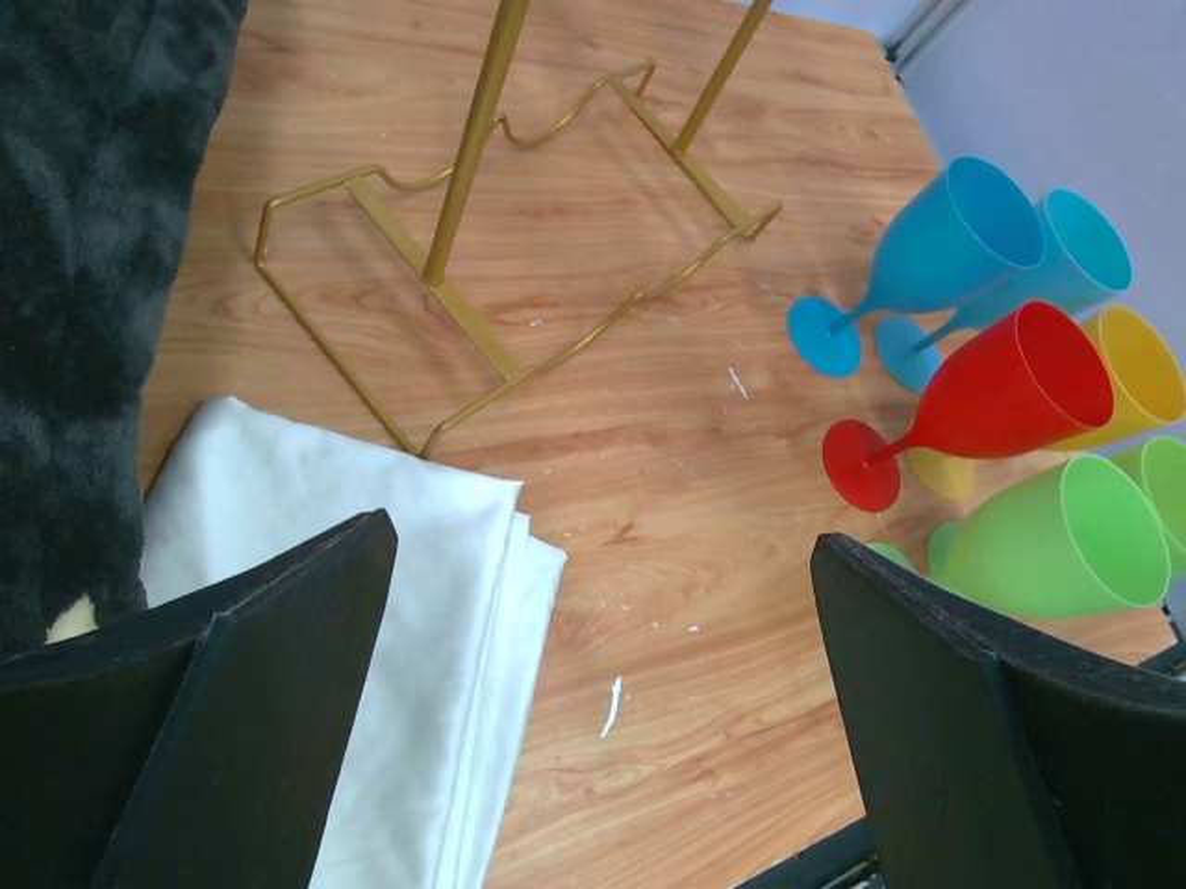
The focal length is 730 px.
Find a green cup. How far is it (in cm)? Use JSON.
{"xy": [1068, 545], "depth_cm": 35.7}
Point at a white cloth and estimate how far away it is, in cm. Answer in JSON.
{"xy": [252, 482], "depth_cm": 35.2}
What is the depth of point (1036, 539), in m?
0.374
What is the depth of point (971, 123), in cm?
80.8
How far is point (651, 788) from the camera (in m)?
0.391
